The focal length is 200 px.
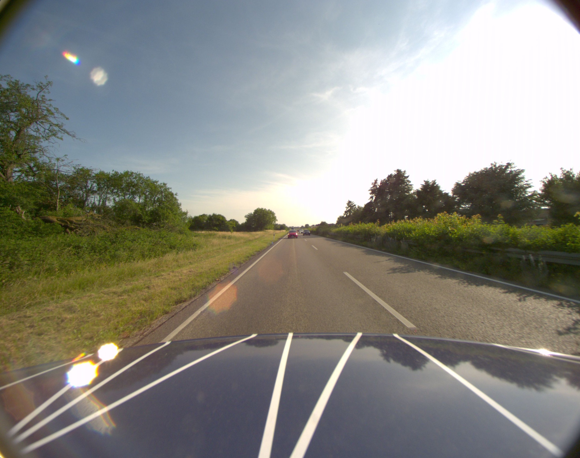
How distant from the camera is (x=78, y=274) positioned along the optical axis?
26.2 ft

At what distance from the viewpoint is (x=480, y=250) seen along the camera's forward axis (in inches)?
276

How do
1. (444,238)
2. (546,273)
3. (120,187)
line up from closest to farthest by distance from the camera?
(546,273) → (444,238) → (120,187)

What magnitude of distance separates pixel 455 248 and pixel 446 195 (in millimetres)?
36490

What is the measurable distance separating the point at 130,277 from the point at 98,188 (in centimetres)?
2650

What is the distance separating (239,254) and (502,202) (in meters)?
38.3

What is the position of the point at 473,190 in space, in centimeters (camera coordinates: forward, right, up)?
(3291, 2941, 653)

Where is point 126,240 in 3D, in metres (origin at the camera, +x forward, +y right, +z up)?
(11.38, -9.17, -0.52)

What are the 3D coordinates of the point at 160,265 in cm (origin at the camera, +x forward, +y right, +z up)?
(995, -638, -166)

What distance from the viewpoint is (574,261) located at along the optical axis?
15.6ft

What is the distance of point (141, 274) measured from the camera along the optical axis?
844 cm

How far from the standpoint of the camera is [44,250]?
27.2 feet

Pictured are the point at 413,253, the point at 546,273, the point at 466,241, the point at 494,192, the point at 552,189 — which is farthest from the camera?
the point at 494,192

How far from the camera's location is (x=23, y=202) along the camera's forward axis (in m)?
11.8

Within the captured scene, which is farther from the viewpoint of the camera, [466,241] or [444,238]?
[444,238]

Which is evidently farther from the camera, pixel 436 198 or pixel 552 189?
pixel 436 198

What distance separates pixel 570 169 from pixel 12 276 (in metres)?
39.0

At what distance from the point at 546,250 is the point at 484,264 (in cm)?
130

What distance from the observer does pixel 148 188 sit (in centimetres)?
2618

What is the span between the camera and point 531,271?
215 inches

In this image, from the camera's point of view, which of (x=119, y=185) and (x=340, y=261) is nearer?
(x=340, y=261)

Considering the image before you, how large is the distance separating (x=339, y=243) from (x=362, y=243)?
338 cm

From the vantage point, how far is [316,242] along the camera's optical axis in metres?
23.0
